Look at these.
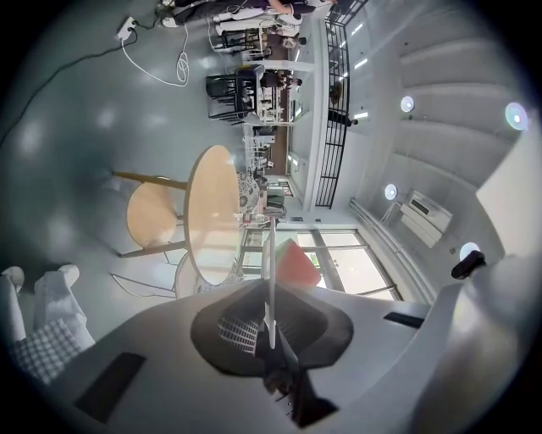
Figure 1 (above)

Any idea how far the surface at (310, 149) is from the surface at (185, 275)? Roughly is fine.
Just about 15 ft.
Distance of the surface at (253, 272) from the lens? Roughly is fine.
Depth: 10 ft.
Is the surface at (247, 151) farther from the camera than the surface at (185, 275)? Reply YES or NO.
YES.
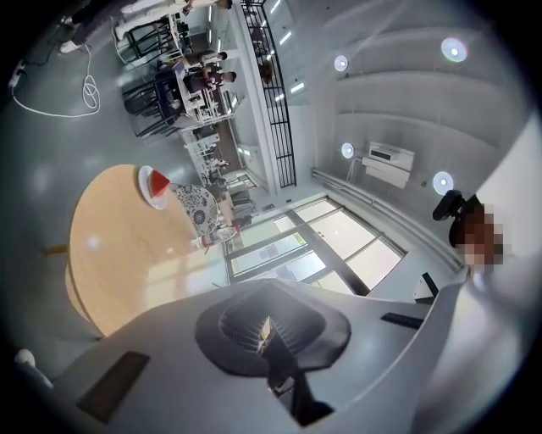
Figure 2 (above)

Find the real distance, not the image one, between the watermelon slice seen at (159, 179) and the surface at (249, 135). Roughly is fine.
They're about 17 ft apart.
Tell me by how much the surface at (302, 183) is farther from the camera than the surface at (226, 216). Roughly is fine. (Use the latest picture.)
It's 7 ft deeper.
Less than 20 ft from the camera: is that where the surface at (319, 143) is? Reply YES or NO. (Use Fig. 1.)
YES.
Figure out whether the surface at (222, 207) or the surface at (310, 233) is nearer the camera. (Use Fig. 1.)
The surface at (222, 207), it seems.
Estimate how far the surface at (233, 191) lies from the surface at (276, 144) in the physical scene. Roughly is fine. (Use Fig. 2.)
That's roughly 8 ft.
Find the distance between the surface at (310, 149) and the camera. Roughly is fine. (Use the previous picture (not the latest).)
Looks like 13 ft.
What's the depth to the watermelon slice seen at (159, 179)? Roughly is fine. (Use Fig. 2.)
Depth: 1 ft.
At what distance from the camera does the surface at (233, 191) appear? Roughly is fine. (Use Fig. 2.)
15 ft, roughly.
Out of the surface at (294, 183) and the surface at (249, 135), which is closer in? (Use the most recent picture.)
Should be the surface at (249, 135).
